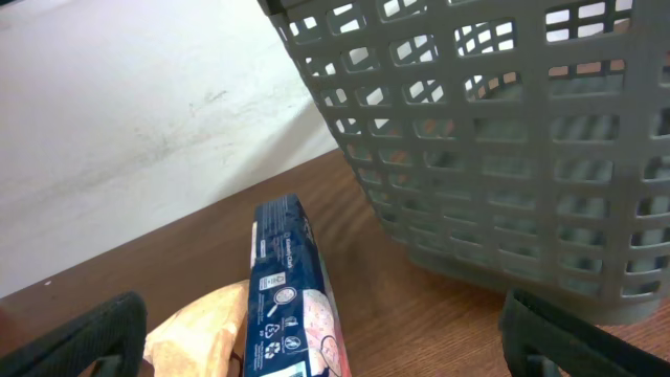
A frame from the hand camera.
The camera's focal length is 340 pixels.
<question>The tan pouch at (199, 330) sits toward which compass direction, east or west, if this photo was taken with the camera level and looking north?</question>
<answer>west</answer>
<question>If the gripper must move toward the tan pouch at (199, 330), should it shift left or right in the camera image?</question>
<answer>left</answer>
